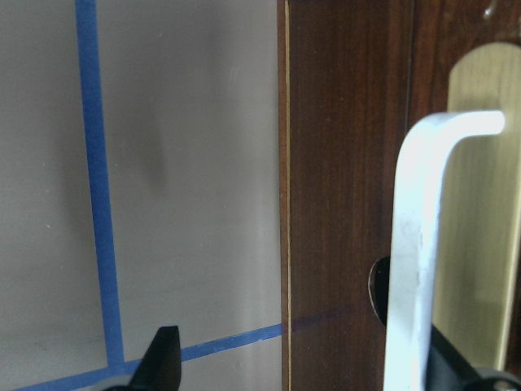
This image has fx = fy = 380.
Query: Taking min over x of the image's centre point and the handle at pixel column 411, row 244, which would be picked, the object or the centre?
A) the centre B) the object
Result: A
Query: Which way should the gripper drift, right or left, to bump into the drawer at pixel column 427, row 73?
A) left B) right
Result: B
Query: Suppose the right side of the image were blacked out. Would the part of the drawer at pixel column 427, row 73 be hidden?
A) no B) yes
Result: B
